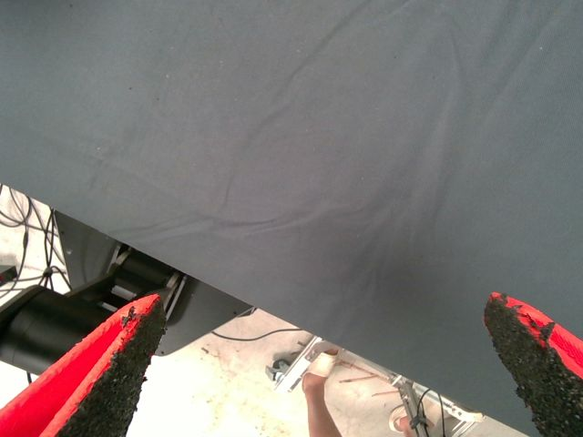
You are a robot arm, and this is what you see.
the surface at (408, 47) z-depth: 287 millimetres
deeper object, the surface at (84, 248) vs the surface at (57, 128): The surface at (84, 248)
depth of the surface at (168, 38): 290 millimetres
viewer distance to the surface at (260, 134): 313 millimetres
